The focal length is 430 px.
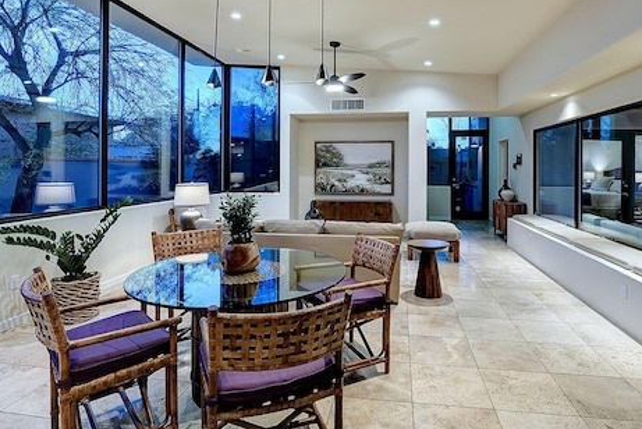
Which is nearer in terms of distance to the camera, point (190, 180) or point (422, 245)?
point (422, 245)

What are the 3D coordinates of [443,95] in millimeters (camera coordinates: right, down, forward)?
(2186, -2112, 7571)

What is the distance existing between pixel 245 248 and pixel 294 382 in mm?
966

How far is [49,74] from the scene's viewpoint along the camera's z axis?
429 centimetres

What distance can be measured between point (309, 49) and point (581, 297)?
4971 millimetres

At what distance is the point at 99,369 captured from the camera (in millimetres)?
1971

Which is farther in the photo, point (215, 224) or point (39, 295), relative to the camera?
point (215, 224)

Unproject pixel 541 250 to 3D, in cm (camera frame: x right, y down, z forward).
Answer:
(302, 49, 576)

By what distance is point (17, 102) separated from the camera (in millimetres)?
3952

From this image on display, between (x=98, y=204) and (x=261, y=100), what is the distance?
390 centimetres

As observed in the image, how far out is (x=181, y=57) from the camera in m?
6.49

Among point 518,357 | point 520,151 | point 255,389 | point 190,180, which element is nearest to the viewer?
point 255,389

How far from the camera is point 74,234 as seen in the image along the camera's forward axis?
432 cm

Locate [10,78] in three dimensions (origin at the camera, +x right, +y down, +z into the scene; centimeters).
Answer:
(-267, -117, 388)

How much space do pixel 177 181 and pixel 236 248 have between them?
14.1ft

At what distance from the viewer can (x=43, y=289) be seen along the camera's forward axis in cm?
224

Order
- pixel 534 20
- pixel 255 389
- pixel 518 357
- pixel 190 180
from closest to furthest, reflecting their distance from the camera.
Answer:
pixel 255 389 < pixel 518 357 < pixel 534 20 < pixel 190 180

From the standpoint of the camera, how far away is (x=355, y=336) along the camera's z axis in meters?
3.56

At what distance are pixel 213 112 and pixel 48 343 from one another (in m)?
6.10

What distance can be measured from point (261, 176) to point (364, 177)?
209 cm

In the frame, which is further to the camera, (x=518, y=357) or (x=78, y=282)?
(x=78, y=282)

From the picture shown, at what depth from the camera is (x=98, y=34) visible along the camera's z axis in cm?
486

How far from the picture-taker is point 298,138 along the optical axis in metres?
8.78
